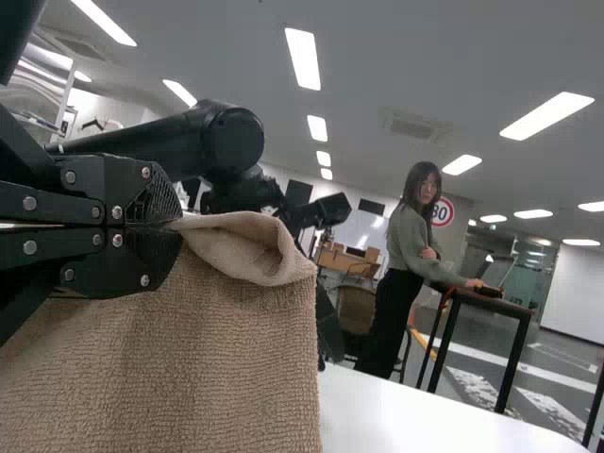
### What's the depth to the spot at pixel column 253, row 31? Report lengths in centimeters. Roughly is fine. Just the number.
359

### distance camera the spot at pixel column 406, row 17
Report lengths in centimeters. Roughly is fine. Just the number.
281

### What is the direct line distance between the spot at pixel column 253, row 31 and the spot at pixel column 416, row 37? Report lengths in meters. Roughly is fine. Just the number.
1.56

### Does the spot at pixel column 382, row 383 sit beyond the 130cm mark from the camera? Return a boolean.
False

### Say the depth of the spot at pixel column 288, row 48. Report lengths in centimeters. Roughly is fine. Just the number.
373

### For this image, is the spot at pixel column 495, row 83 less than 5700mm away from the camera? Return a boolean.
True

